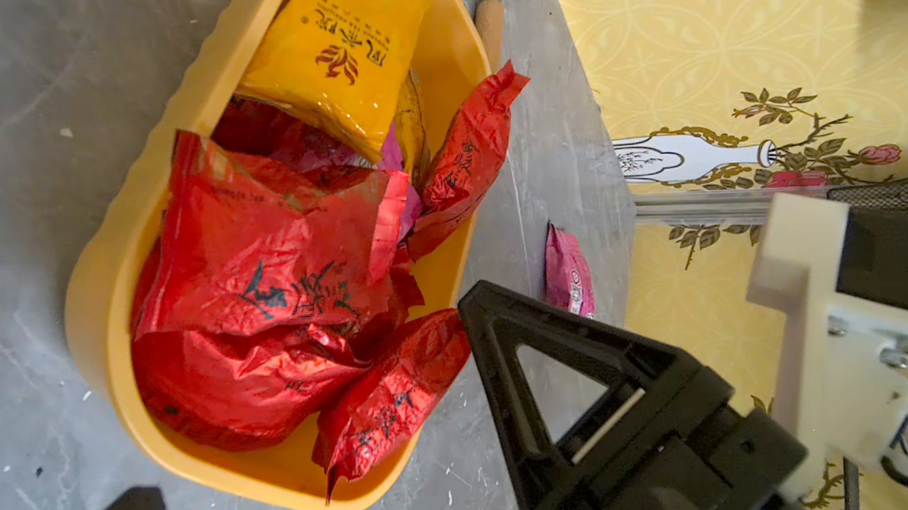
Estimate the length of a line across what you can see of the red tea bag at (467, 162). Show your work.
Actual size ≈ 3.1 cm
Edges: (440, 149), (496, 177)
Size in pixels = sqrt((496 - 440)^2 + (177 - 149)^2) = 63 px
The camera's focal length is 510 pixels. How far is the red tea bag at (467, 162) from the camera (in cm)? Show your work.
Distance from the camera = focal length * actual size / size in pixels = 510 * 3.1 / 63 = 25.1 cm
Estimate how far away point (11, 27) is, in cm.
17.4
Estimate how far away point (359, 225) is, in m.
0.179
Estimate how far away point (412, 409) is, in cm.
20.6
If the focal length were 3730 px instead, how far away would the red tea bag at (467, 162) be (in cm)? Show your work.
Distance from the camera = focal length * actual size / size in pixels = 3730 * 3.1 / 63 = 183.5 cm
